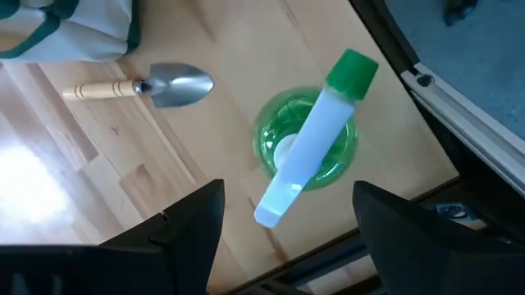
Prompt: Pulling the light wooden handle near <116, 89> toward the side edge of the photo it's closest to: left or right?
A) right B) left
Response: B)

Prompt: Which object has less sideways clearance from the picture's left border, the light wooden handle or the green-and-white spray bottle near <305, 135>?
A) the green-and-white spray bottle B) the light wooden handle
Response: B)

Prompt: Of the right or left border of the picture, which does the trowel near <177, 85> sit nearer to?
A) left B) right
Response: A)

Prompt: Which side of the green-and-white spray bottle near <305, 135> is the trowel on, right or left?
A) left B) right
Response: A)

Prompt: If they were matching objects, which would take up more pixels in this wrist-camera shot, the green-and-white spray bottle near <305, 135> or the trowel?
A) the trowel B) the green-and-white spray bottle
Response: B)

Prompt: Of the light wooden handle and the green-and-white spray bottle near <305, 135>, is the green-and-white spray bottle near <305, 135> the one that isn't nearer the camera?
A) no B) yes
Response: A)

